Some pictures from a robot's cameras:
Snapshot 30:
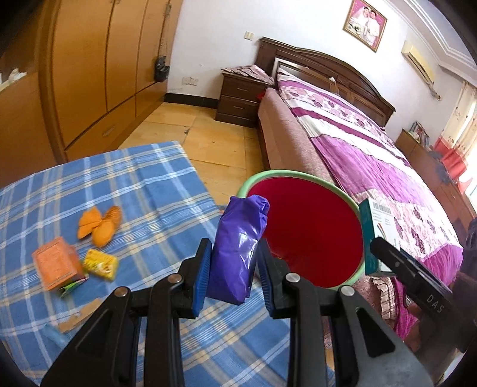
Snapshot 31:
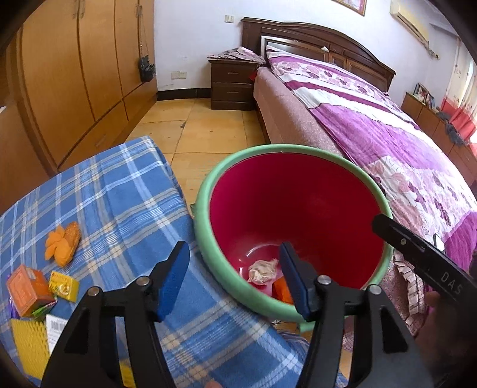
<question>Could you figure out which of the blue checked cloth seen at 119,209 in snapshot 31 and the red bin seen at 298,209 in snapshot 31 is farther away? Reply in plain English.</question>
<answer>Of the blue checked cloth seen at 119,209 in snapshot 31 and the red bin seen at 298,209 in snapshot 31, the more distant from the viewpoint is the red bin.</answer>
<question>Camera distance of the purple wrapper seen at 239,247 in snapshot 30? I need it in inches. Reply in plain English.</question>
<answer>The camera sees the purple wrapper seen at 239,247 in snapshot 30 at a depth of 4.3 inches.</answer>
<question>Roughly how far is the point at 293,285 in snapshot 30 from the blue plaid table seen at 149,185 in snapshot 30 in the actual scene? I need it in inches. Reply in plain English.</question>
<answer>Taking depth into account, the point at 293,285 in snapshot 30 and the blue plaid table seen at 149,185 in snapshot 30 are 10.5 inches apart.</answer>
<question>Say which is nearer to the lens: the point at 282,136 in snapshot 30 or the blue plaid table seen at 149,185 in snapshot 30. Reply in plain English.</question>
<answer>Weighing the point at 282,136 in snapshot 30 against the blue plaid table seen at 149,185 in snapshot 30 for camera distance, the nearer is the blue plaid table seen at 149,185 in snapshot 30.</answer>
